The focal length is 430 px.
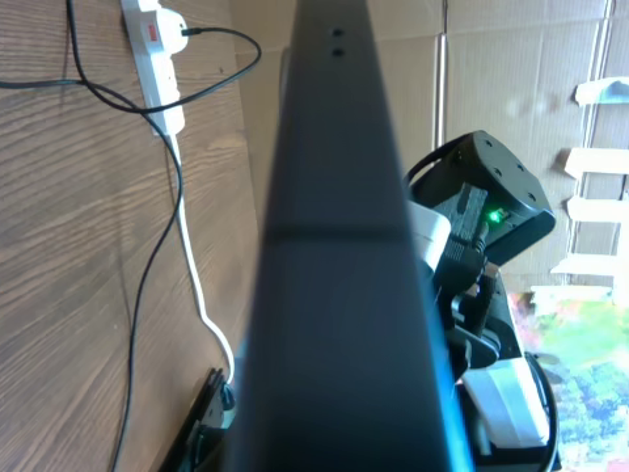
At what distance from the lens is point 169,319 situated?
594mm

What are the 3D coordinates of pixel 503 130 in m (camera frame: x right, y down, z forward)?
(0.405, -0.226, 0.927)

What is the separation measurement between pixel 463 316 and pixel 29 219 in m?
0.35

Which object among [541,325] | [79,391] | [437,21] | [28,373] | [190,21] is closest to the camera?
[28,373]

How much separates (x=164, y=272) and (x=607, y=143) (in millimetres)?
922

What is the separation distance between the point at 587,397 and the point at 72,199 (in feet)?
4.24

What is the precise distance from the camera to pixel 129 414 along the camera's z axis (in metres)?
0.07

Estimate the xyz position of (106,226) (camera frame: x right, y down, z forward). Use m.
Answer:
(-0.228, -0.011, 0.458)

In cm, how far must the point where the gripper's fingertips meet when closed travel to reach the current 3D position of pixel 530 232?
20.8

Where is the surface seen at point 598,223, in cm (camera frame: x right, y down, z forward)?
(63.8, -2.8, 97.8)

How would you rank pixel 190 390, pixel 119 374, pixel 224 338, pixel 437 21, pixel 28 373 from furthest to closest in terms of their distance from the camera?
pixel 437 21 > pixel 224 338 > pixel 190 390 > pixel 119 374 > pixel 28 373

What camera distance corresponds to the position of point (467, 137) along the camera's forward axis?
9.54 inches

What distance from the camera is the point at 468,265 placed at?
0.16 metres

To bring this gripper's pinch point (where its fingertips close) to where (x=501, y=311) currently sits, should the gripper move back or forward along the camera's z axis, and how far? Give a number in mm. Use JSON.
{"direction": "forward", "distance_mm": 201}

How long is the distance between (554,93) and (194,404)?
0.91m

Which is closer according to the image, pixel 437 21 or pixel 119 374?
pixel 119 374

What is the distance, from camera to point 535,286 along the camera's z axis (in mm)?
1048

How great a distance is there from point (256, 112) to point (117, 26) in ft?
1.63

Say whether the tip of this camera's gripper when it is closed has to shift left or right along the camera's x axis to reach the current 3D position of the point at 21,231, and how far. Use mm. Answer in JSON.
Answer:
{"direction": "left", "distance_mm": 239}

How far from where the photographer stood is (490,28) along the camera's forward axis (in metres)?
0.86

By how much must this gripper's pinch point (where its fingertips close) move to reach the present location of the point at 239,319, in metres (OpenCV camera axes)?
(-0.155, 0.141, 0.798)

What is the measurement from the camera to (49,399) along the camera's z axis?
0.37 metres

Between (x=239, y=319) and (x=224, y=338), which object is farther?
(x=239, y=319)

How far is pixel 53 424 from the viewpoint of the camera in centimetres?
37.1

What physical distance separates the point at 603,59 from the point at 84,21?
928mm

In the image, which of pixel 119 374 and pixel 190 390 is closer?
pixel 119 374

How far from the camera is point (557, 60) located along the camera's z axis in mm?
870
